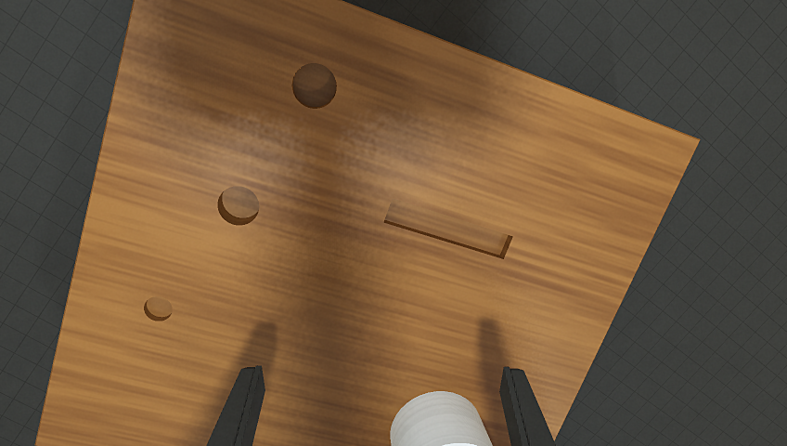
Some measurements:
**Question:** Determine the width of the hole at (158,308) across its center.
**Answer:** 1 cm

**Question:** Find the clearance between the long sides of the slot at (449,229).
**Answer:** 1 cm

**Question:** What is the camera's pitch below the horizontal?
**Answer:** 72°

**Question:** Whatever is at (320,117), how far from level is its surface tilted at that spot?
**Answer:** 0°

